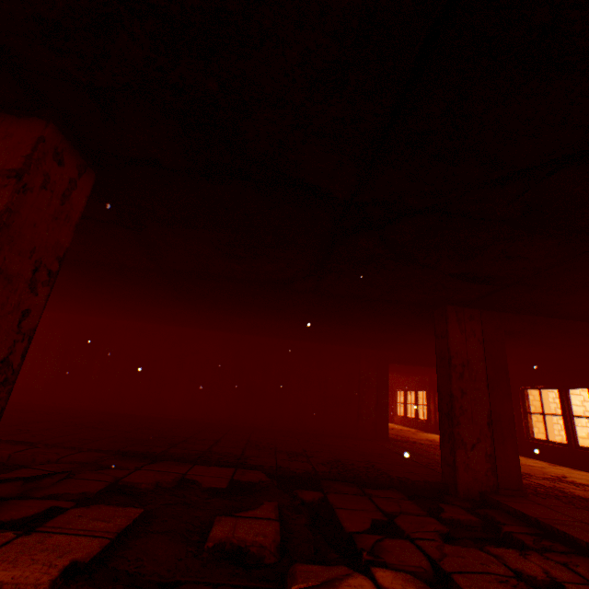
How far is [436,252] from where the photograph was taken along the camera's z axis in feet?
11.0

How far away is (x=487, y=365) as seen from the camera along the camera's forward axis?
4.63 meters

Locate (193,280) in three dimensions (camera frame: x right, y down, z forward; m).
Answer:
(-1.73, -0.25, 5.07)

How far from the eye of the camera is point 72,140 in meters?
2.34

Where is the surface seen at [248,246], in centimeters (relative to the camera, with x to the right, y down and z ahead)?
(-58, -62, 378)

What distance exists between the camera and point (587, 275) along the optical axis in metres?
3.46

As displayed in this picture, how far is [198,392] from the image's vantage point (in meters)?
8.84

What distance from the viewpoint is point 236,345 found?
9367mm

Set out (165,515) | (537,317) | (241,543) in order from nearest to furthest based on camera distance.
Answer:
(241,543) < (165,515) < (537,317)

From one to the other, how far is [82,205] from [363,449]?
6714 mm

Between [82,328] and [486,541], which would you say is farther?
[82,328]

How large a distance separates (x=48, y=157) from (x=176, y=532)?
2939 millimetres

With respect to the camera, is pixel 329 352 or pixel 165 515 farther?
pixel 329 352

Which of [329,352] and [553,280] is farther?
[329,352]

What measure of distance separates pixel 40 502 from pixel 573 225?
16.6 feet

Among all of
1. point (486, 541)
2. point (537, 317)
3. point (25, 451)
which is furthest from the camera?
point (537, 317)

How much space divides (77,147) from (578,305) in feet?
20.9

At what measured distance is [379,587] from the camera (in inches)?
69.6

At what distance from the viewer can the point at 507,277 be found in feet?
12.1

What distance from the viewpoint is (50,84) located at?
1.98m

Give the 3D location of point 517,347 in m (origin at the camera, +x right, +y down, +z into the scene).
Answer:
(5.47, 1.30, 7.22)

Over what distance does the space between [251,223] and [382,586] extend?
10.3 ft

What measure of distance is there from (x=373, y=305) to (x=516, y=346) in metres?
4.51
